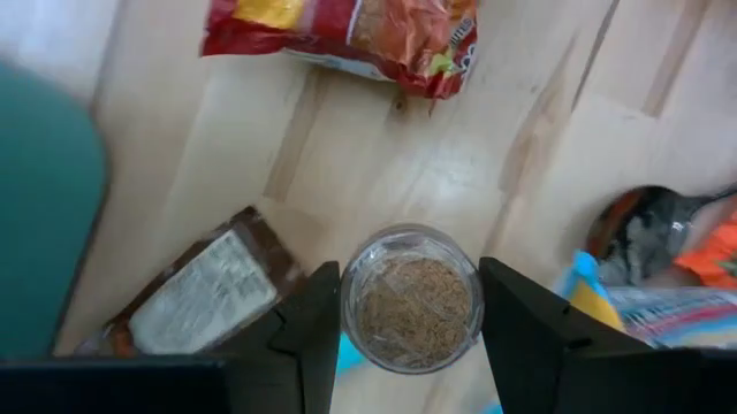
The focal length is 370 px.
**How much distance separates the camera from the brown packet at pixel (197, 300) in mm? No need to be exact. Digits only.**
176

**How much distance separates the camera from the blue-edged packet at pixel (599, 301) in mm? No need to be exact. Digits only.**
133

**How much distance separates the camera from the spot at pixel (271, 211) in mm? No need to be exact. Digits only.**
187

